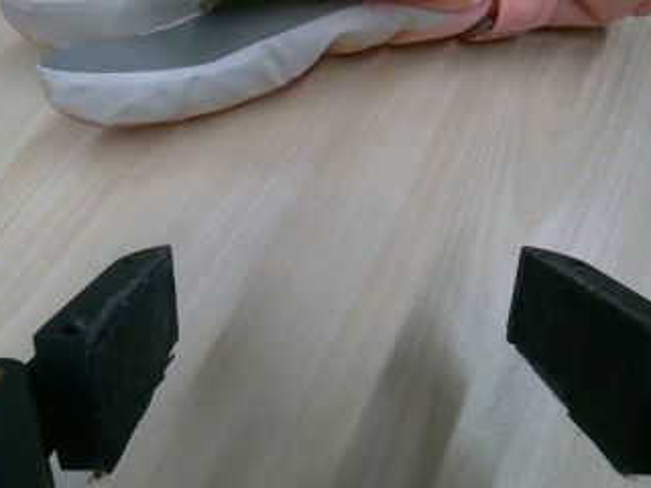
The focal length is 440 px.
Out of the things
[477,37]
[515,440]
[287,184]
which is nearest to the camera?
[515,440]

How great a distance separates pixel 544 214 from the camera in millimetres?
141

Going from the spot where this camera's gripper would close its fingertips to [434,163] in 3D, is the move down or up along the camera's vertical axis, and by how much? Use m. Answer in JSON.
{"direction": "up", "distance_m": 0.034}

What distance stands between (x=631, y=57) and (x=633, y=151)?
0.143ft

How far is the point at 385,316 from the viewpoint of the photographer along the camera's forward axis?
0.410 ft

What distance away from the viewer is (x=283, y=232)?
13.3 cm

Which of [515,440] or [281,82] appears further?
[281,82]

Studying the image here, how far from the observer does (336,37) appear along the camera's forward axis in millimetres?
141

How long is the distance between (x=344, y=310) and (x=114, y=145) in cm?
9.2

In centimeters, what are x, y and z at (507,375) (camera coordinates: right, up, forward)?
(4.9, -3.5, 12.1)

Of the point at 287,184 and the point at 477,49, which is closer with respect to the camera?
the point at 287,184

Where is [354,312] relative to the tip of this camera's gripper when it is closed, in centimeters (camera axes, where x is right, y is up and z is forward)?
(0.4, -1.2, 1.1)

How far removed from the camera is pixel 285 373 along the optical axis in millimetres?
117

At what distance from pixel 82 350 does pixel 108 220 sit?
0.082 meters

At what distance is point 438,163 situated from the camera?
0.146 meters

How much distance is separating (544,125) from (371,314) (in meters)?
0.092

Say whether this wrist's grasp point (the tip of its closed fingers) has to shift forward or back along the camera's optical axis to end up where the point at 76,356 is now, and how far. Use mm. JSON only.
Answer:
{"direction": "back", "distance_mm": 54}

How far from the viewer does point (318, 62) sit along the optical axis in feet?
0.526

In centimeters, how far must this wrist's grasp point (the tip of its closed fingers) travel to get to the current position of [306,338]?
2.2

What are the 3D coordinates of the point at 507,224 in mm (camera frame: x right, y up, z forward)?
(56, 6, 139)

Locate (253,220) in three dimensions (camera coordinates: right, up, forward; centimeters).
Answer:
(-2.2, 0.7, 13.4)

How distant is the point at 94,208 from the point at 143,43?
52 millimetres

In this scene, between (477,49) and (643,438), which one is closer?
(643,438)

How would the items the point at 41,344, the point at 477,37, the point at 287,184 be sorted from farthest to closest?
the point at 477,37
the point at 287,184
the point at 41,344

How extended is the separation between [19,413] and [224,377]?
6.7 cm

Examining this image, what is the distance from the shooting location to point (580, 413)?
78mm

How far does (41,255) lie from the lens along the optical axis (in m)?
0.126
